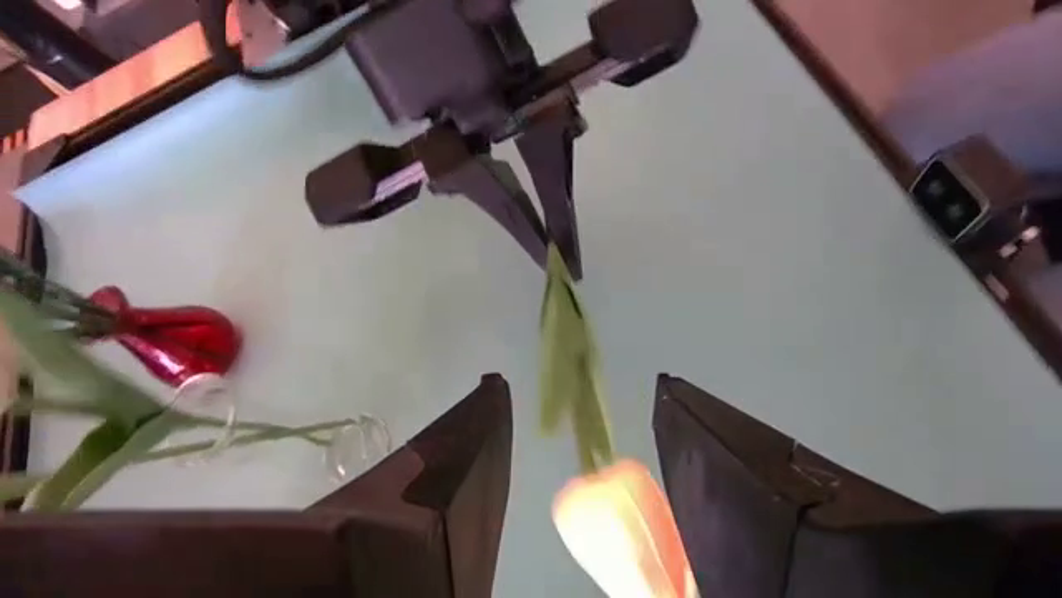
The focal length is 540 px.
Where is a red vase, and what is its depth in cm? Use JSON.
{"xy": [183, 339], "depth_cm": 40.8}
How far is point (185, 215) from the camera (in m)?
0.524
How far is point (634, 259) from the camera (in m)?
0.384
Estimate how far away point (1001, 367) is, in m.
0.302
